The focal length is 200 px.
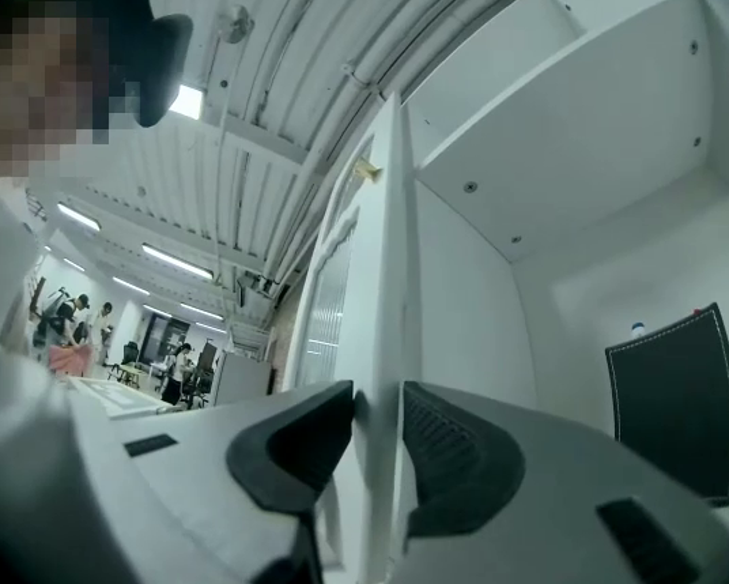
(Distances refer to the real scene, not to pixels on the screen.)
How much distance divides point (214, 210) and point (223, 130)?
4.107 feet

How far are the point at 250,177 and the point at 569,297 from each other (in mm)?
2222

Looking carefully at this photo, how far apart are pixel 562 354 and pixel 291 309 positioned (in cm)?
241.3

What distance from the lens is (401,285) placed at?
0.450 feet

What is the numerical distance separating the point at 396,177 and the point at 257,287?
3.462 meters

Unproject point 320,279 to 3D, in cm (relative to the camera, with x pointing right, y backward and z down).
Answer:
(-7.5, -34.4, -2.0)

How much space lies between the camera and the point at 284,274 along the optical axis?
2.321 m

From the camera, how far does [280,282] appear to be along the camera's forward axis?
251.7 cm

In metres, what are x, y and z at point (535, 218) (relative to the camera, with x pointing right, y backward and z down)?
(0.224, -0.210, -0.097)

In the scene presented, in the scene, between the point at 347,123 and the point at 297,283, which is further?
the point at 297,283

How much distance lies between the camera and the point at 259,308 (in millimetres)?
3851

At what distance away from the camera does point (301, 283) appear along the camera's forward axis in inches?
91.74

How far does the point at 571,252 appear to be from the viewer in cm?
21.2

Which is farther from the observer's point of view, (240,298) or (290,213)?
(240,298)

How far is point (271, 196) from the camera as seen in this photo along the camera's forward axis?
6.000 ft

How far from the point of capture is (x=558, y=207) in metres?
0.184

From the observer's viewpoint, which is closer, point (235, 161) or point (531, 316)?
point (531, 316)

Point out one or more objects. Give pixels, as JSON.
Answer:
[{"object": "open cabinet", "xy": [601, 147]}]
